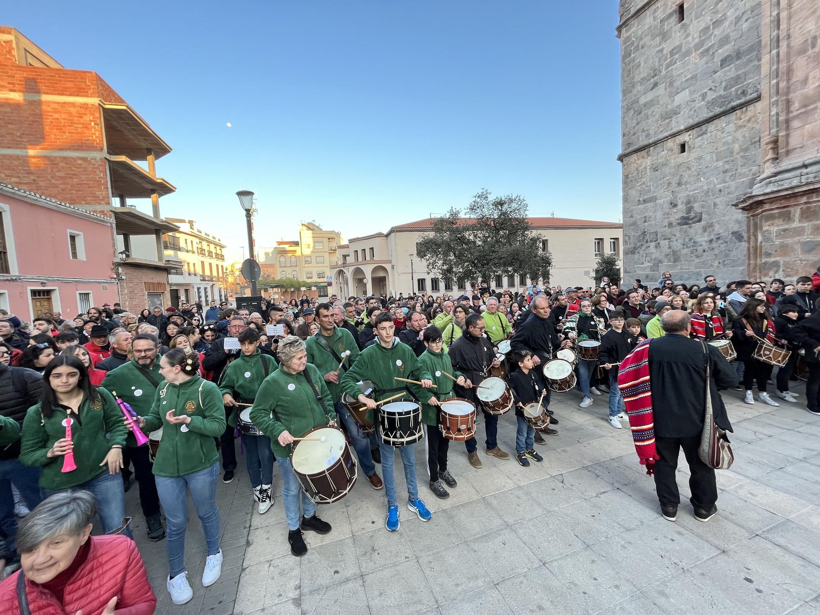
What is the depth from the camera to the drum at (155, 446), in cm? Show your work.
Opposite edges: (160, 427), (152, 461)
Actual span parallel to the image plane: about 31.9 cm
Span in the image = sqrt((160 - 152)^2 + (461 - 427)^2) = 35 px
Focal length: about 350 px
Distance = focal length * actual span / span in the image = 350 * 31.9 / 35 = 319.0 cm
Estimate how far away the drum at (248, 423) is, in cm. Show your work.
Opposite edges: (244, 407), (257, 435)
Actual span parallel to the image plane: about 32.4 cm
Span in the image = sqrt((257 - 244)^2 + (435 - 407)^2) = 31 px
Distance = focal length * actual span / span in the image = 350 * 32.4 / 31 = 365.8 cm
